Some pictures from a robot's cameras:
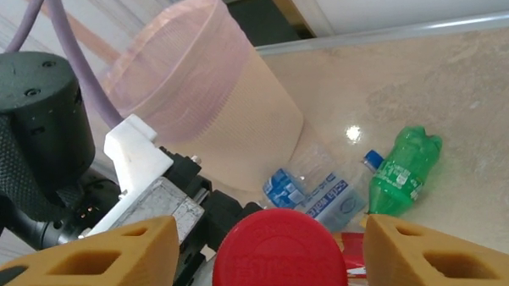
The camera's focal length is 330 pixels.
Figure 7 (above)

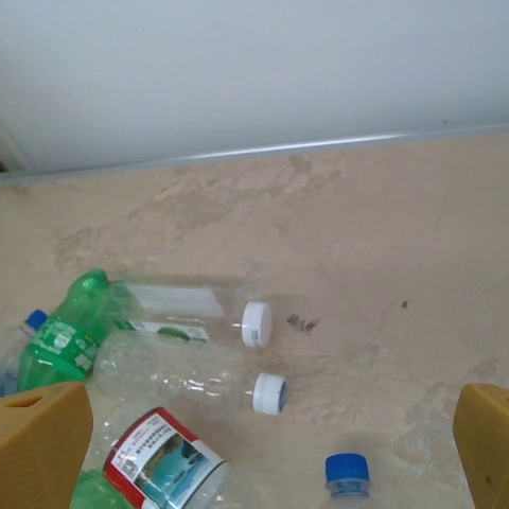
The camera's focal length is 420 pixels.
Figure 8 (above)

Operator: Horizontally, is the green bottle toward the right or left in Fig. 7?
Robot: right
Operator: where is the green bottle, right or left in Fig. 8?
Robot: left
